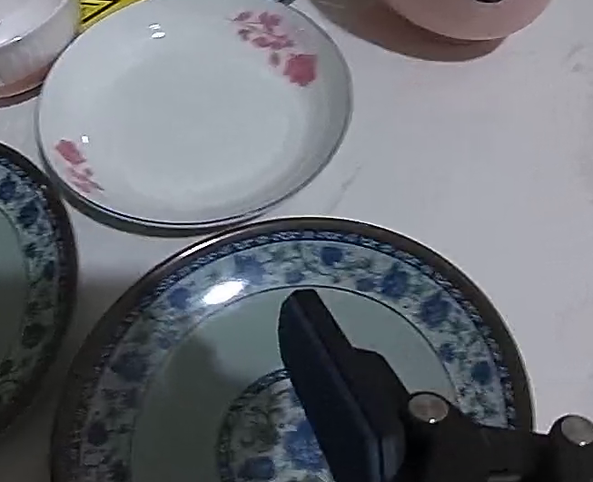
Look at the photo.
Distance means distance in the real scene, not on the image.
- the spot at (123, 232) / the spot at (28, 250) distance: 5 centimeters.
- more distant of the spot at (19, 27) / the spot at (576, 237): The spot at (19, 27).
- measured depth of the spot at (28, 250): 25 centimeters.
